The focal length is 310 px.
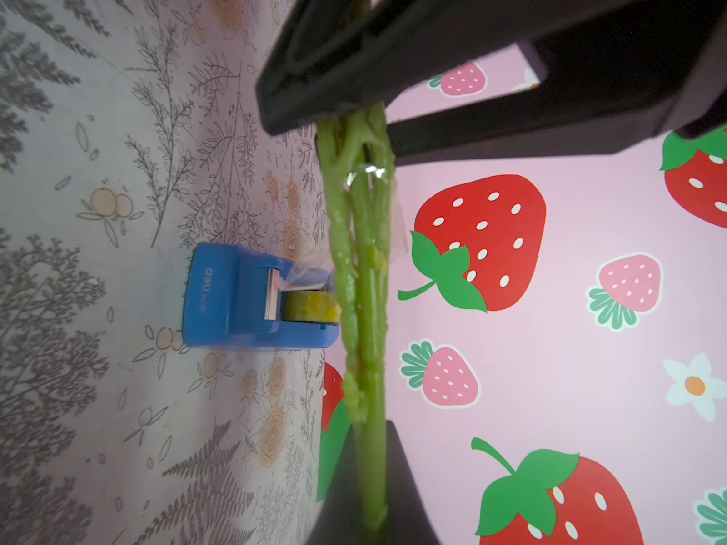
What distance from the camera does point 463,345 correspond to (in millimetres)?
378

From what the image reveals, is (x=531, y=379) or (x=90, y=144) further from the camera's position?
(x=531, y=379)

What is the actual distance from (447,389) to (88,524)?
1.083 feet

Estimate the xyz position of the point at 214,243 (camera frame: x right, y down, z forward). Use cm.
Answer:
(-8.2, -1.5, 17.0)

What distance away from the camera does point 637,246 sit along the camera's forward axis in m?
0.359

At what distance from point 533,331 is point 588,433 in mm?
113

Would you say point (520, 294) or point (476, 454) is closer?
point (476, 454)

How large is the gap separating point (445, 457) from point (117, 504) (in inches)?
12.71

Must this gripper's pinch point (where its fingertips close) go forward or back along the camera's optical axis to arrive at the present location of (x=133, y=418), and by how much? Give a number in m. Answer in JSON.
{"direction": "forward", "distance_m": 0.038}

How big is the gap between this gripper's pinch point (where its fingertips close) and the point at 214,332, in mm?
99

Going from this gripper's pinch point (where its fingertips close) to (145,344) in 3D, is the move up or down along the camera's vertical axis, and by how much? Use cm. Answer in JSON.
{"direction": "up", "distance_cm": 2.0}

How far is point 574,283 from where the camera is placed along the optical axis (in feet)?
1.199

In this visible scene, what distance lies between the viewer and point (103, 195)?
12.2 centimetres

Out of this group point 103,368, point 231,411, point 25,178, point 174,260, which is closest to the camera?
point 25,178

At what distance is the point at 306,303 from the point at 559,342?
31.7cm

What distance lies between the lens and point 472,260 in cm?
39.7

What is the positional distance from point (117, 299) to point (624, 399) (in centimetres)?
45.7

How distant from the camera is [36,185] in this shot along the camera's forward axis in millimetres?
102

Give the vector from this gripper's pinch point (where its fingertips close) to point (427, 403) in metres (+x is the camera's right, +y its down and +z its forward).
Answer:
(0.075, 0.100, 0.277)

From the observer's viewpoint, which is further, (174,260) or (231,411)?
(231,411)

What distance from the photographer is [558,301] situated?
0.365m

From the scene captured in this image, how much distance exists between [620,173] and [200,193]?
18.71 inches

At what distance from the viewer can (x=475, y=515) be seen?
34.1cm

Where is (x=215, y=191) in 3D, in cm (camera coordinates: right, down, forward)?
(-8.8, -4.5, 18.5)

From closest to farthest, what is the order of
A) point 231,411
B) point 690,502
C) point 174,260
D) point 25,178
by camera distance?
point 25,178 < point 174,260 < point 231,411 < point 690,502

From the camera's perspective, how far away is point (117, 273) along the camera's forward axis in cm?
12.7

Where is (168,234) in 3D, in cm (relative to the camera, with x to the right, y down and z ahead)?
(-9.5, -1.8, 15.1)
